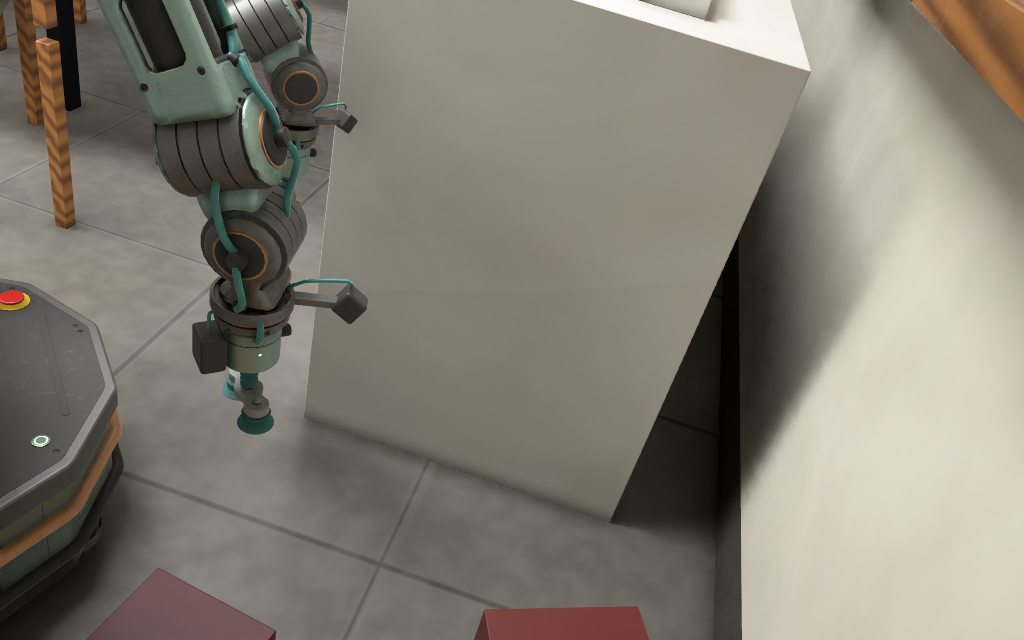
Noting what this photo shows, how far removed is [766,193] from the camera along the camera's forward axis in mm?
2103

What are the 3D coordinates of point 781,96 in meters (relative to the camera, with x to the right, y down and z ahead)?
(0.339, -0.281, 1.016)

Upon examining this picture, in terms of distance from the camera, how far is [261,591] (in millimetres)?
1202

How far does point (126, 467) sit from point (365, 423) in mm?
399

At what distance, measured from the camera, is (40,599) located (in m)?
1.116

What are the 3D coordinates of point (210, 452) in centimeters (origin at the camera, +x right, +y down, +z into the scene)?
(-52.0, 22.9, 139.2)

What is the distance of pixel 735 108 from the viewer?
103.6 cm

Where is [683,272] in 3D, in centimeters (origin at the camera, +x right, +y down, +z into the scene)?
(24.9, -6.9, 117.4)

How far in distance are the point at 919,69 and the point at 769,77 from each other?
1.251ft

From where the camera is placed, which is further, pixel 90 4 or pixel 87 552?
pixel 90 4

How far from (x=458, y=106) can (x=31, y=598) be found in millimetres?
876

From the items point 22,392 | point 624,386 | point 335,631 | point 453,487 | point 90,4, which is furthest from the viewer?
point 90,4

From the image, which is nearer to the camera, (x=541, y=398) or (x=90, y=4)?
(x=541, y=398)

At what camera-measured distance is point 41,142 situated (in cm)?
208.6

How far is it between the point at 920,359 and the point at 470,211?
0.633m

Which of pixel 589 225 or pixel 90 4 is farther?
pixel 90 4

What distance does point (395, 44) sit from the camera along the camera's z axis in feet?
3.591

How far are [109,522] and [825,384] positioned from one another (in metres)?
1.100

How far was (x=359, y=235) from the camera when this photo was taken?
1.269 m

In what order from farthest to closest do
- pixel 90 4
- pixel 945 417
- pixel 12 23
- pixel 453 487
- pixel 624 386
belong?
1. pixel 90 4
2. pixel 12 23
3. pixel 453 487
4. pixel 624 386
5. pixel 945 417

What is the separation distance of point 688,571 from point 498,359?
511 millimetres

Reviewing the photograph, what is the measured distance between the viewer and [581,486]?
1.439 meters

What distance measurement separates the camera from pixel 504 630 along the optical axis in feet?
3.398
